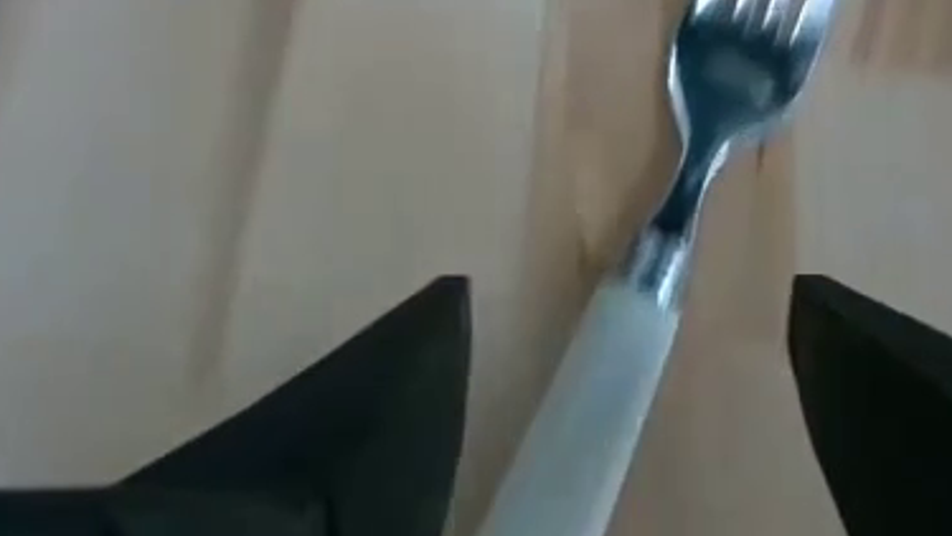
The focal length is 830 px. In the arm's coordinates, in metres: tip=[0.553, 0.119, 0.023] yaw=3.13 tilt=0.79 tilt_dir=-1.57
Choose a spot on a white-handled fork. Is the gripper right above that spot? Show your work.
White-handled fork: pixel (709, 158)
Going straight down, the gripper lands at: (651, 333)
Offset right in the image ~ 0.010 m
Offset up in the image ~ 0.029 m
Image right, in the arm's axes = (cos(yaw), sin(yaw)) = (cos(3.13), sin(3.13)) = (-1.000, 0.012)
Image up, in the arm's axes = (-sin(yaw), cos(yaw)) = (-0.012, -1.000)
Move = offset right * image right + offset up * image up = 0.010 * (-1.000, 0.012) + 0.029 * (-0.012, -1.000) = (-0.010, -0.029) m
Target = tip + move = (0.553, 0.119) + (-0.010, -0.029) = (0.543, 0.090) m
Distance to move = sqrt((-0.010)**2 + (-0.029)**2) = 0.031 m
Lined up (within 0.02 m)? 0.031 >= 0.02, so no
